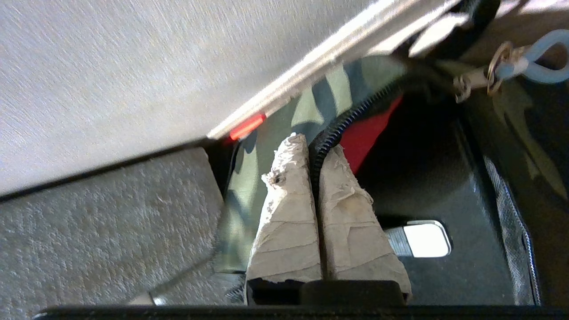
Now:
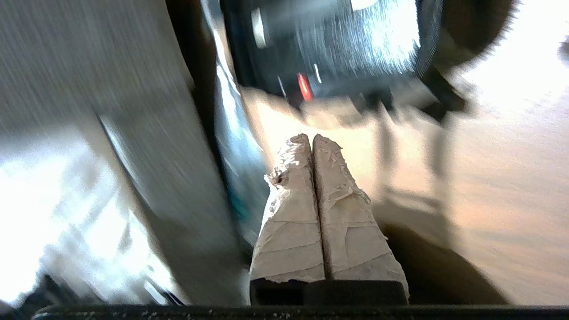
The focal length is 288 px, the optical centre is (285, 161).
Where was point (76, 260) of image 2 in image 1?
out of view
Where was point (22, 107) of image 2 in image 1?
[56, 285]
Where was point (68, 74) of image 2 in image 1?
[104, 241]
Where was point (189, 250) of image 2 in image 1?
out of view
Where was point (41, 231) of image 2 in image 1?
out of view
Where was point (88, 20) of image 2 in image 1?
[126, 184]
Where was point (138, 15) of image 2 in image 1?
[173, 168]
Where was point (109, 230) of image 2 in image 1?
out of view
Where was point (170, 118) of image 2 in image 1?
[204, 263]
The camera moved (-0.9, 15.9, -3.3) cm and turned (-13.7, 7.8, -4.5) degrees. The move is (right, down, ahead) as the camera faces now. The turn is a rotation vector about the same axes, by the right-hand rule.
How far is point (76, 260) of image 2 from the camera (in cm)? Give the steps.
Match in image 1: out of view, so can't triangulate
Estimated depth ≈ 59.3 cm
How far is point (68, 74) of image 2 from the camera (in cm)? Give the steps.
Match in image 1: (104, 241)
Lens distortion: small
With the camera's turn undone = (104, 241) rotated by (13.7, -7.8, 4.5) degrees = (48, 158)
Disparity in y = 158 - 74 = 84 px
Pixels from centre = 158 - 161 = -3 px
Depth = (focal length * move down - pixels from centre * move ahead) / disparity = (288 * 15.9 - (-3) * (-3.3)) / 84 = (4579.2 - 9.9) / 84 = 4569.3 / 84 = 54.4 cm
